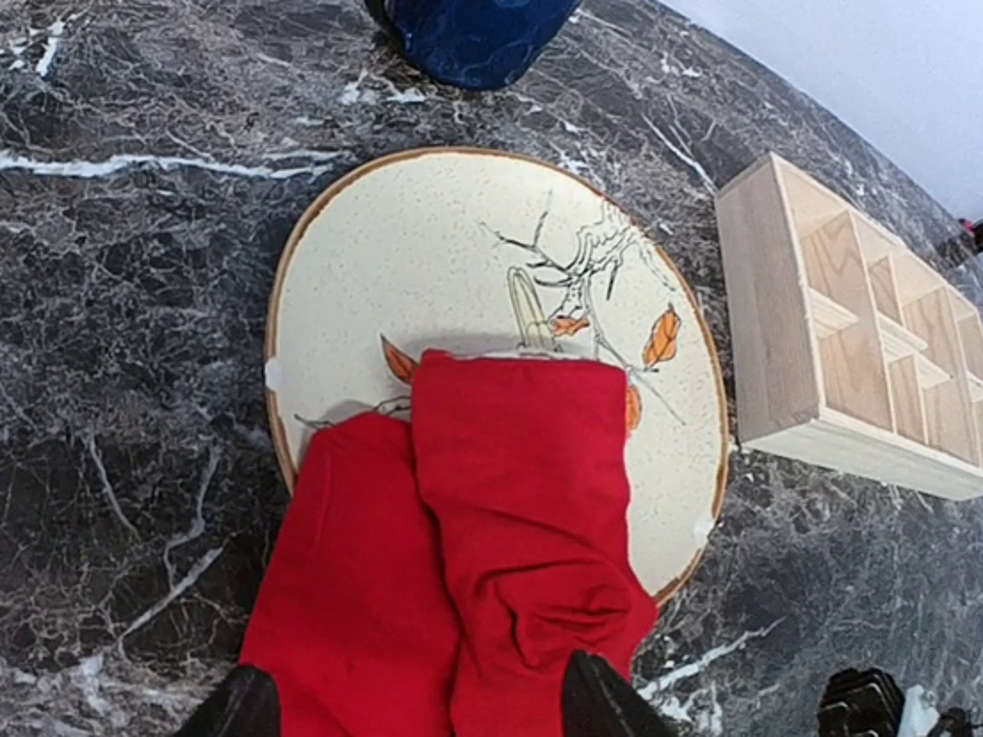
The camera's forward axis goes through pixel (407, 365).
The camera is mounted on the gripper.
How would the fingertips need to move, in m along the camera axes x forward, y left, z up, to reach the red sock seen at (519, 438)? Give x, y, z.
0.116, -0.036, 0.027
